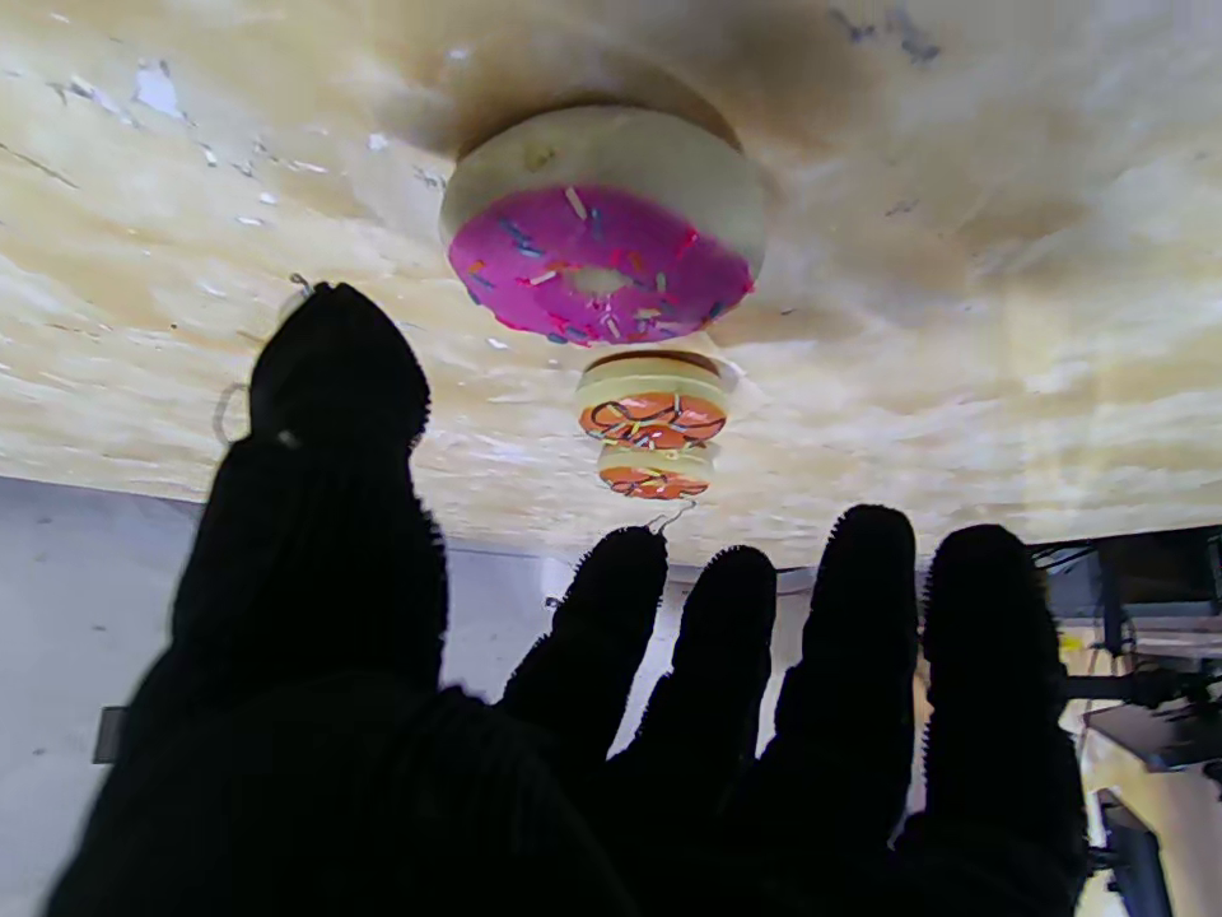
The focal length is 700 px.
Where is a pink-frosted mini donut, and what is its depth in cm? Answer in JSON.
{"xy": [589, 269], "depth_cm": 12.2}
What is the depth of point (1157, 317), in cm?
17.2
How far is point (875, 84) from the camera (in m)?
0.109
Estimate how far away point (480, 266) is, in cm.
12.8
